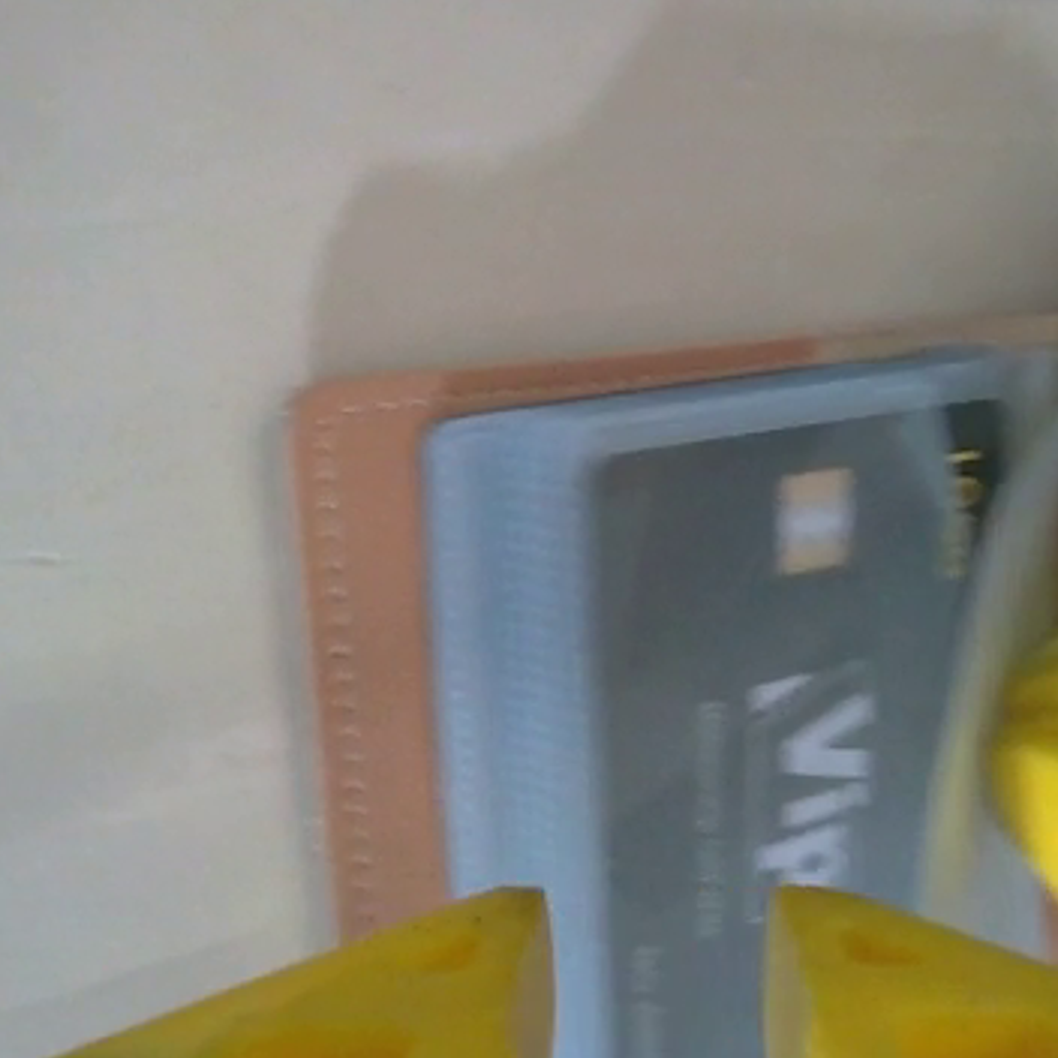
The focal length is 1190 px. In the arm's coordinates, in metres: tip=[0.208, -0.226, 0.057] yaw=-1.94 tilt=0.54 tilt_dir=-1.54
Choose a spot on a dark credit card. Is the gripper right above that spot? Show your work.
Dark credit card: pixel (773, 689)
Going straight down, the gripper lands at: (493, 771)
Offset right in the picture ≈ 0.030 m
Offset up in the picture ≈ 0.006 m
Picture right, in the arm's axes = (cos(yaw), sin(yaw)) = (cos(-1.94), sin(-1.94)) = (-0.361, -0.933)
Picture up, in the arm's axes = (-sin(yaw), cos(yaw)) = (0.933, -0.361)
Move = offset right × picture right + offset up × picture up = 0.030 × (-0.361, -0.933) + 0.006 × (0.933, -0.361) = (-0.005, -0.030) m
Target = tip + move = (0.208, -0.226) + (-0.005, -0.030) = (0.203, -0.256) m
Length of the move = √((-0.005)² + (-0.030)²) = 0.030 m
Lined up (within 0.02 m)? 0.030 ≥ 0.02, so no
